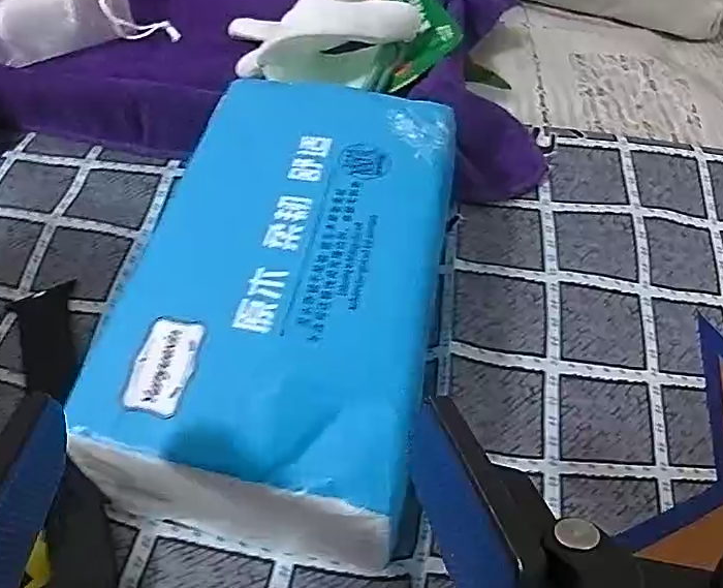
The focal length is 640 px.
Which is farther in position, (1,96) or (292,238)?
(1,96)

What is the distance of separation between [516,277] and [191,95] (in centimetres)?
15.5

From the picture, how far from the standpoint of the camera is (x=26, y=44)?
0.320 metres

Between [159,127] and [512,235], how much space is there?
6.42 inches

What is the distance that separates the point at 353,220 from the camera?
185 mm

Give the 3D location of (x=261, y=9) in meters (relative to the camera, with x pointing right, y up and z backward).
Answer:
(-0.058, 0.179, -0.370)

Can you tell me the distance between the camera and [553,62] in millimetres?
353

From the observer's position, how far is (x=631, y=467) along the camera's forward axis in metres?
0.203

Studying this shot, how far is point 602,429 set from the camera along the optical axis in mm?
212

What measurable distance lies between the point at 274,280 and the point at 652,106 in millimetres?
272

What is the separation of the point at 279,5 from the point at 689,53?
0.287 m

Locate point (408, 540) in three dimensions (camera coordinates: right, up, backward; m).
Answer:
(0.016, -0.074, -0.181)

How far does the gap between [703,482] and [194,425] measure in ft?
0.578

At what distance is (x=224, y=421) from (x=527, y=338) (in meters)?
0.128

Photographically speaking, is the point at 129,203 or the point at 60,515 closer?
the point at 60,515

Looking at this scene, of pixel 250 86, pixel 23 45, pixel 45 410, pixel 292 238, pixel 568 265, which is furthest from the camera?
pixel 23 45

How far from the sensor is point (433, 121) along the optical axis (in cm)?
22.0

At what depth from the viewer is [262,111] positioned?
219mm

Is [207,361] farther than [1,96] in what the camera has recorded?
No

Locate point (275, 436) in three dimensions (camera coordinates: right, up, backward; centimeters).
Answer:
(-1.9, -3.4, -14.6)

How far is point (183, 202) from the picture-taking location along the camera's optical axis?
7.60 inches

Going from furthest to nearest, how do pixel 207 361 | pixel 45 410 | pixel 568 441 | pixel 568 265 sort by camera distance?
1. pixel 568 265
2. pixel 568 441
3. pixel 207 361
4. pixel 45 410

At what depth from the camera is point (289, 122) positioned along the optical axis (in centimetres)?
21.4
